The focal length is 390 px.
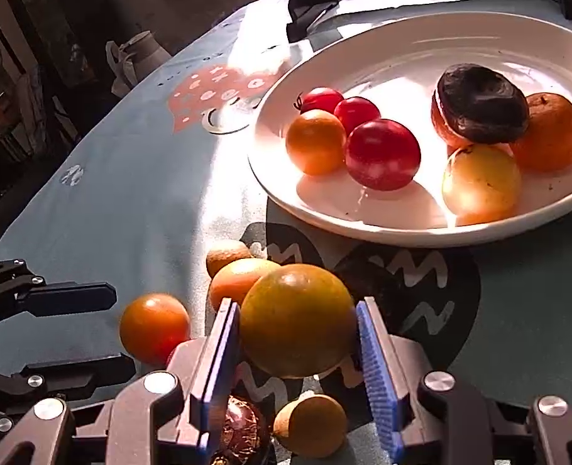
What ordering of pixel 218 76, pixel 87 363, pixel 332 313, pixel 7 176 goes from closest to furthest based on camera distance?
pixel 332 313
pixel 87 363
pixel 218 76
pixel 7 176

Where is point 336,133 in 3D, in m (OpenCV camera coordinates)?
(0.029, -0.057, 0.216)

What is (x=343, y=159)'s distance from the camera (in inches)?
8.74

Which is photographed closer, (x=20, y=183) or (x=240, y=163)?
(x=240, y=163)

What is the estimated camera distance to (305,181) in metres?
0.231

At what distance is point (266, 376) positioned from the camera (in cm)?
17.3

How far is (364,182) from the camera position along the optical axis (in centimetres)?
20.0

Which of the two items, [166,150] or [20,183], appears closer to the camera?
[166,150]

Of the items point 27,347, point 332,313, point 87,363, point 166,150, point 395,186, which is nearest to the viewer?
point 332,313

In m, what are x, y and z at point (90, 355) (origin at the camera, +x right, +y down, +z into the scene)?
(-0.128, 0.082, 0.222)

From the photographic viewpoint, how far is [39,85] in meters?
1.562

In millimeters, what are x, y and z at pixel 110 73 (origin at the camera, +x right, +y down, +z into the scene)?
(-775, -682, 1461)

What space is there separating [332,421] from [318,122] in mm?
159

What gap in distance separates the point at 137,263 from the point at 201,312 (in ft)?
0.265

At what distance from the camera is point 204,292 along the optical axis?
0.727ft

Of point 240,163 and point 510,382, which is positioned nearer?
point 510,382

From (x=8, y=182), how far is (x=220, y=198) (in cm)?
345.0

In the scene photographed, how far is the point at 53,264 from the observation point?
31.4cm

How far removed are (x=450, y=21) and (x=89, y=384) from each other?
1.206ft

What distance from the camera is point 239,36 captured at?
54.0 centimetres

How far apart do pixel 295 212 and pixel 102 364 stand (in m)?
0.117

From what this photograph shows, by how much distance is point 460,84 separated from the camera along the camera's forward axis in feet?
0.516

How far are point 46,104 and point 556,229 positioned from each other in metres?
2.095
